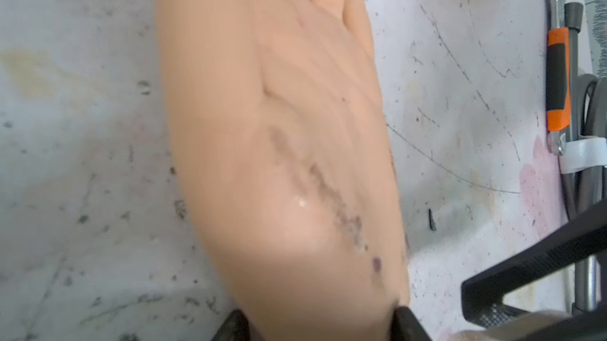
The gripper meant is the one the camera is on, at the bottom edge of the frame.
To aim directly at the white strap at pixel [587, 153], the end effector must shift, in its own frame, down.
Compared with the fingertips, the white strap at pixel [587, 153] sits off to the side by 0.244 metres right.
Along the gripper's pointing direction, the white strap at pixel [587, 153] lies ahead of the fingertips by 0.190 metres.
